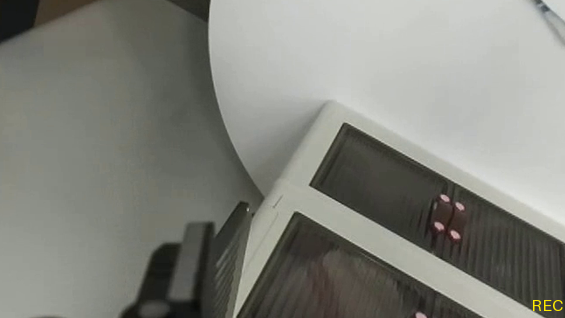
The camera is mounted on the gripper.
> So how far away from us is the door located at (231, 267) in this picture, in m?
0.673
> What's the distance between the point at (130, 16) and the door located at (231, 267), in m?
1.121
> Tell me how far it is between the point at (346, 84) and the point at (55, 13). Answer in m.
0.804
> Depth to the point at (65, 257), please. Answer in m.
0.991
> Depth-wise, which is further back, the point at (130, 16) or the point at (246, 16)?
point at (130, 16)
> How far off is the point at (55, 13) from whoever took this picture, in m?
1.476
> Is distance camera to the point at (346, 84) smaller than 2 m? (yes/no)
Yes.
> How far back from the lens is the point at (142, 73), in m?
1.458
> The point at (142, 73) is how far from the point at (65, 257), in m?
0.582
